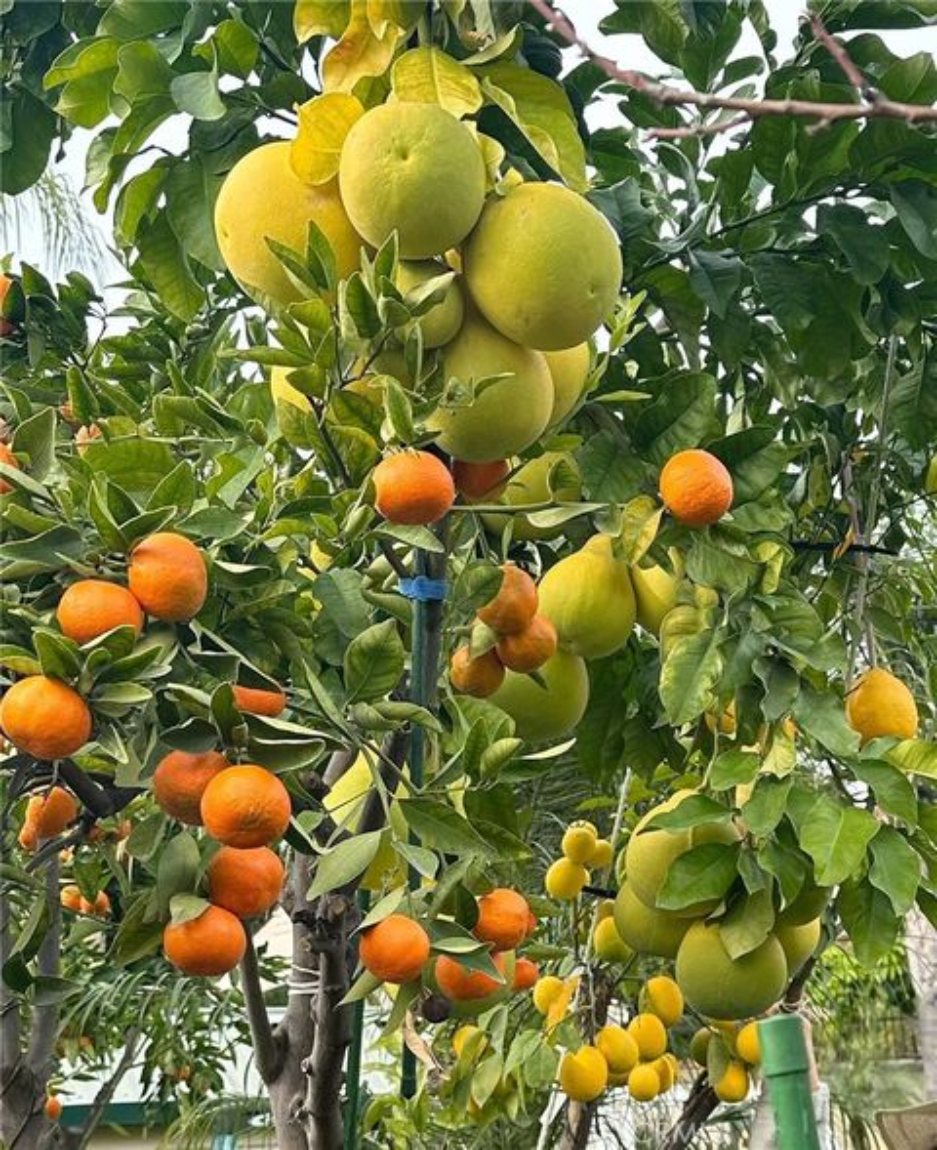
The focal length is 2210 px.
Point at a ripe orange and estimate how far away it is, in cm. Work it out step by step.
Position in the image: (246, 807)
Edge pixels: (202, 805), (291, 809)
Size in pixels = sqrt((291 - 202)^2 + (809 - 805)^2) = 89 px
Physical size ≈ 6.9 cm
Distance = focal length * physical size / size in pixels = 2210 * 6.9 / 89 = 171.3 cm
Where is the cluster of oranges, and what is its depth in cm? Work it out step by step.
Position in the image: (237, 858)
Edge pixels: (221, 973), (225, 758)
Size in pixels = sqrt((225 - 221)^2 + (973 - 758)^2) = 215 px
Physical size ≈ 17.2 cm
Distance = focal length * physical size / size in pixels = 2210 * 17.2 / 215 = 176.8 cm
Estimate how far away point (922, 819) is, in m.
2.13
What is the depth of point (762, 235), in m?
2.28
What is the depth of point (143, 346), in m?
2.61
